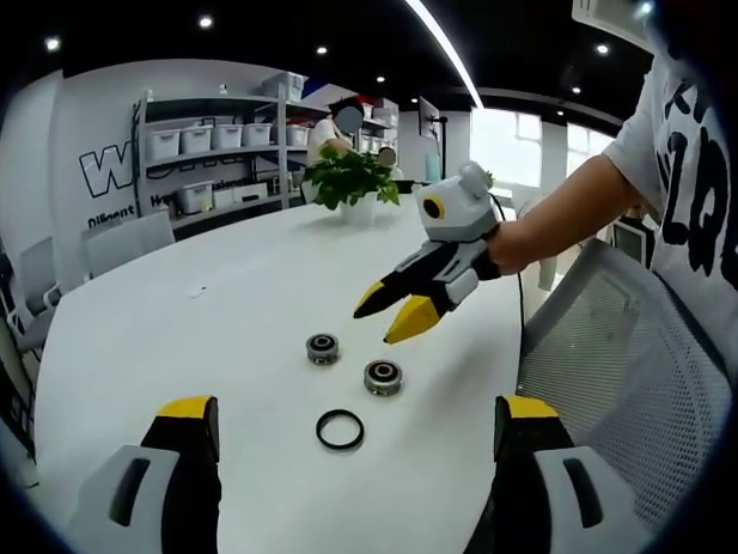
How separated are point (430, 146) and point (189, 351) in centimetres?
577.0

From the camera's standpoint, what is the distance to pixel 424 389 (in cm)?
25.7

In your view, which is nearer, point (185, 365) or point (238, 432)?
point (238, 432)

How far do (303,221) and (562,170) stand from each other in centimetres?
569.6

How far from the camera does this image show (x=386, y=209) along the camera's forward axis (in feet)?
4.010

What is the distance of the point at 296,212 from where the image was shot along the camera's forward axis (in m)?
1.228

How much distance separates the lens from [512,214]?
1.292 metres

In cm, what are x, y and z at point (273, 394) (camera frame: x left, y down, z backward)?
(10.6, 12.9, -24.5)

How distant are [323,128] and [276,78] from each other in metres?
1.552

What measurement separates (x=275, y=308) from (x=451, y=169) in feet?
18.770

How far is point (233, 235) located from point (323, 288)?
0.611 metres

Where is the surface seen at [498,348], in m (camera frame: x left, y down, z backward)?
(-0.181, 0.099, -0.312)

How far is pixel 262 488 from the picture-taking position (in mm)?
144

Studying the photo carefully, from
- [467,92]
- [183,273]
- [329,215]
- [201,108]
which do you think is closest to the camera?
[183,273]

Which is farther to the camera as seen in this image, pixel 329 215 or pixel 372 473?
pixel 329 215

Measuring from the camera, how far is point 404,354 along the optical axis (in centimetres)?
31.1

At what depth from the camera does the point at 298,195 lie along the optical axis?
275.6 cm

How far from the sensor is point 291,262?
598 millimetres

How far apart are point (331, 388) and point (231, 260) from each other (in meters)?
0.524

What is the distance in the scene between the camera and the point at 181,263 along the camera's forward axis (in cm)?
61.9

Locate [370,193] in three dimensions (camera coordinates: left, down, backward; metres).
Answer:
(-0.005, -0.312, -0.911)

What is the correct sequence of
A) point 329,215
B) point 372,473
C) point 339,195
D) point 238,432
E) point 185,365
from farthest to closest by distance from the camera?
point 329,215, point 339,195, point 185,365, point 238,432, point 372,473

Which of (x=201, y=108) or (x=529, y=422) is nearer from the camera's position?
(x=529, y=422)
